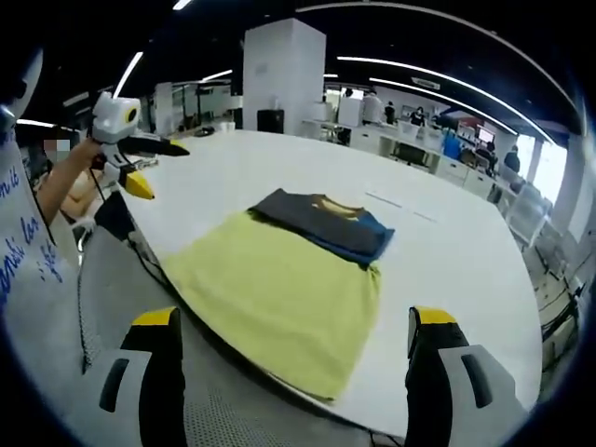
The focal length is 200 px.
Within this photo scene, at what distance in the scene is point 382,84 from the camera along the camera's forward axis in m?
4.96

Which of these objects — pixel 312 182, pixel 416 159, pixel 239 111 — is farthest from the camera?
pixel 239 111

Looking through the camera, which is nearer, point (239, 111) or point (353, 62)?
point (239, 111)

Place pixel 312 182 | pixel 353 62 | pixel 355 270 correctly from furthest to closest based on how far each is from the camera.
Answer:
pixel 353 62 > pixel 312 182 > pixel 355 270

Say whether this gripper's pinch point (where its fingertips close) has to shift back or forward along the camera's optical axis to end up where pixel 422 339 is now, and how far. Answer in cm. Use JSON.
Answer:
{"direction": "back", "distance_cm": 6.2}

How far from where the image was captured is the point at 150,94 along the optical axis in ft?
12.28

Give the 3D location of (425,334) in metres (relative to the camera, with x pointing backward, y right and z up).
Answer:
(-0.067, 0.062, -0.053)

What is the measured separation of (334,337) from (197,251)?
29.4 centimetres

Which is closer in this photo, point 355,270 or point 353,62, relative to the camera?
point 355,270

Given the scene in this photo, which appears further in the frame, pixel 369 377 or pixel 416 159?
pixel 416 159

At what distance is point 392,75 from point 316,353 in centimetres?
720.6

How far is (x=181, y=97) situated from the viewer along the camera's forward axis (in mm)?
4580

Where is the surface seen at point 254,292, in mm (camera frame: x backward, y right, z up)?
(-295, -63, -109)

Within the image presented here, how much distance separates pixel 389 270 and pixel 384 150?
8.414ft

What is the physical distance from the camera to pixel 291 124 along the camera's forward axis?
2795 mm

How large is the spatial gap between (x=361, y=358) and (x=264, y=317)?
0.493ft

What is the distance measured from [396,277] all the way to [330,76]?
7.29 meters

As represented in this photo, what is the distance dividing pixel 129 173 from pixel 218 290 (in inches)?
8.76

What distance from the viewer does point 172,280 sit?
11.47 inches

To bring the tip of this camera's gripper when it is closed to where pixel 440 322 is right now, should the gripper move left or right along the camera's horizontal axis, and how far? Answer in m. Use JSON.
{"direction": "right", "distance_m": 0.065}

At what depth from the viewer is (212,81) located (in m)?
4.69

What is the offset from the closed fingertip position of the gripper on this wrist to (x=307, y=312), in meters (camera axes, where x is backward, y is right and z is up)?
(-0.143, 0.009, -0.075)

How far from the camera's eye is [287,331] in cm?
24.3

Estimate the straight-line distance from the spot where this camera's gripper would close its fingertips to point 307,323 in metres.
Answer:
0.15

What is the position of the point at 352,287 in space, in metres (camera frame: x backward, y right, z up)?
(-0.311, 0.098, -0.107)

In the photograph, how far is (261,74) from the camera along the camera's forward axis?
2.51 metres

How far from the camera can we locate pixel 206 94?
4.84m
